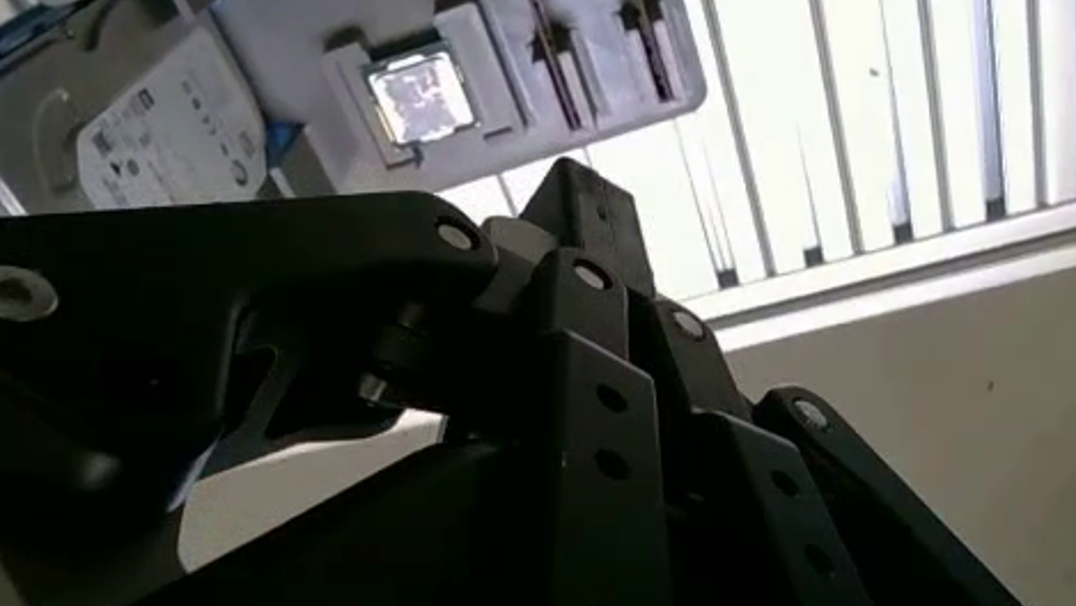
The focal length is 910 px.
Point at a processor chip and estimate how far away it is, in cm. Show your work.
Pixel: (423, 106)
Edges: (406, 57), (436, 139)
Apparent size = √((436 − 406)² + (139 − 57)²) = 87 px
Actual size ≈ 3.4 cm
Distance from the camera = focal length × actual size ÷ apparent size = 910 × 3.4 ÷ 87 = 35.6 cm
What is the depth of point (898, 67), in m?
0.360
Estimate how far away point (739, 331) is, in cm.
43.0
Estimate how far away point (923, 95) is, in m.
0.366
